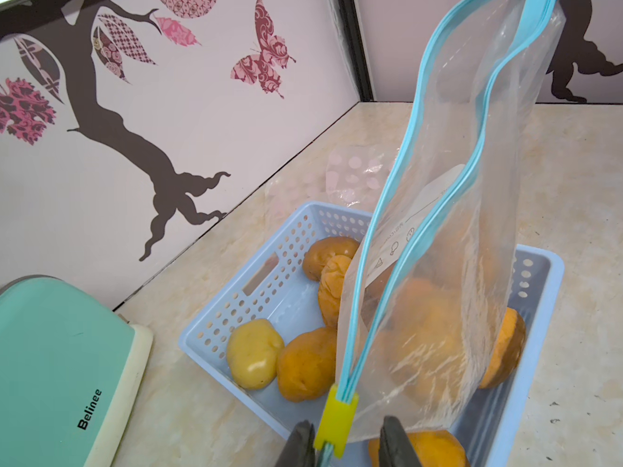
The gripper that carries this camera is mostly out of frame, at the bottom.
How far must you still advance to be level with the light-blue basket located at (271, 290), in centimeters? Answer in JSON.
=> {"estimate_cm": 31.9}
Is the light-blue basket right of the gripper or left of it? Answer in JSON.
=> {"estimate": "left"}
